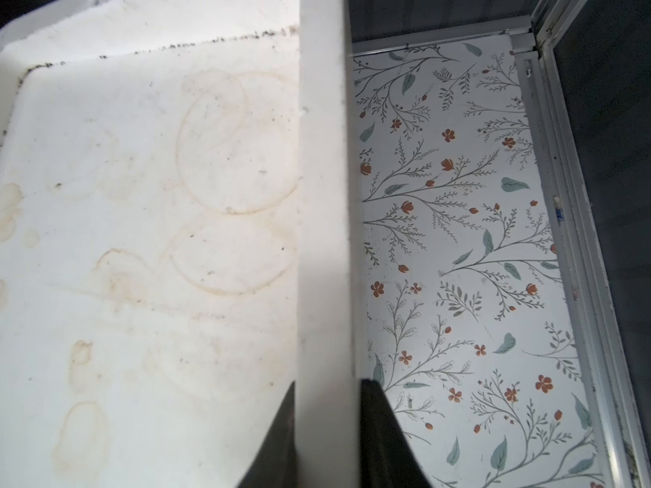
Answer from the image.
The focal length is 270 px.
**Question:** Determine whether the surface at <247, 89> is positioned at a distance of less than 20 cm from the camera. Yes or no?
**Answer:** Yes

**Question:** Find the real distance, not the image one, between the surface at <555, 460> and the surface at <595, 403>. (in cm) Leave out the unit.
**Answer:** 7.6

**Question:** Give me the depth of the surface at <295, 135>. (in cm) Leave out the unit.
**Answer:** 11.9

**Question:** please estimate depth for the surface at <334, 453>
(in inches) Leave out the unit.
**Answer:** 2.6

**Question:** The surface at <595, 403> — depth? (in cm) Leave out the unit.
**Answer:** 28.6

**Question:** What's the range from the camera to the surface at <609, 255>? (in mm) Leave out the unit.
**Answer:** 320

